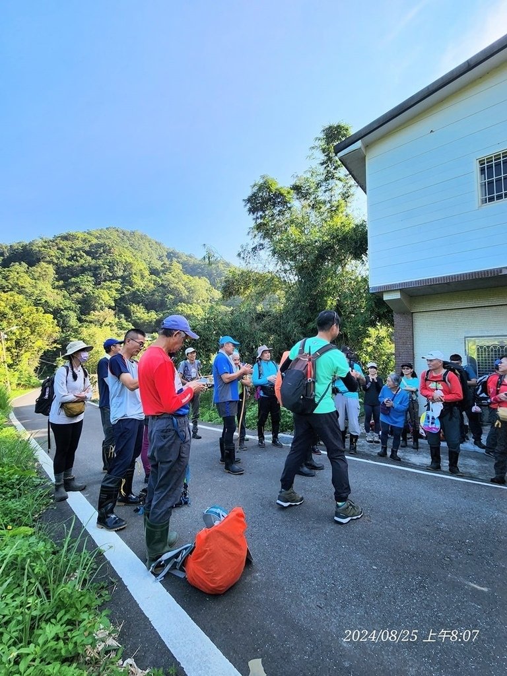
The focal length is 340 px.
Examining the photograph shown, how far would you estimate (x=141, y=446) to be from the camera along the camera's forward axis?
162 inches

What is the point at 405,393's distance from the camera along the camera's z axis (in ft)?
20.5

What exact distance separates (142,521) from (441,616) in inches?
110

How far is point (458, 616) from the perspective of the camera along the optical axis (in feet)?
7.33

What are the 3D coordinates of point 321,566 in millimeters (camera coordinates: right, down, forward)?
(552, 1849, 2768)

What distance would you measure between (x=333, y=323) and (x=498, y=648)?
2696mm

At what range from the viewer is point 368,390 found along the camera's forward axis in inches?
288

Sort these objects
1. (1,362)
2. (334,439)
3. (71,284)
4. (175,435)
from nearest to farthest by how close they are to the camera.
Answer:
(175,435), (334,439), (1,362), (71,284)

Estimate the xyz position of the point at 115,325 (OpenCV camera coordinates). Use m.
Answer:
(-24.10, -2.13, 59.66)

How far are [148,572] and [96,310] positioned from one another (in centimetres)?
6631

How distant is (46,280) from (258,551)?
77.5m

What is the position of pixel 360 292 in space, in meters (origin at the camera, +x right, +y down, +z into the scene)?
(4.44, -1.88, 14.26)

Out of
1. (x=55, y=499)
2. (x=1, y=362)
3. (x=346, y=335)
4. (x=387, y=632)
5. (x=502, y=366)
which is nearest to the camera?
(x=387, y=632)

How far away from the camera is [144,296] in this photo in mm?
69812

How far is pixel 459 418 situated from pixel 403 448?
1.85 m

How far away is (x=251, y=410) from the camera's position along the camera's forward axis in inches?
452

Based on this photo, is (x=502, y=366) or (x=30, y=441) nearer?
(x=502, y=366)

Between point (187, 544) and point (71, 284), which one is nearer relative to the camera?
point (187, 544)

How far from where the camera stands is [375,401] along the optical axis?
734 cm

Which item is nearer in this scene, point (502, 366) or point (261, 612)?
point (261, 612)

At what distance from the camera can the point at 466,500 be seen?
4.08 meters

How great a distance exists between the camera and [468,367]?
8.20 meters

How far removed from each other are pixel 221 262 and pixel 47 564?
1972cm
